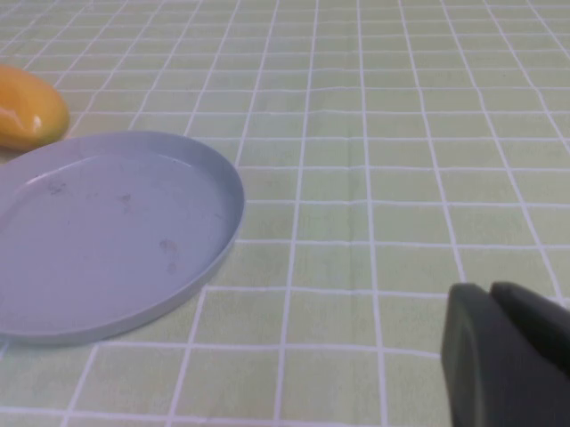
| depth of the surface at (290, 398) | 25.9 cm. |
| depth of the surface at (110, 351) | 28.4 cm. |
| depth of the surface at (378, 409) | 25.3 cm. |
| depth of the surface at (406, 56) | 52.8 cm. |
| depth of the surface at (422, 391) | 25.9 cm. |
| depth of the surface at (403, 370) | 26.8 cm. |
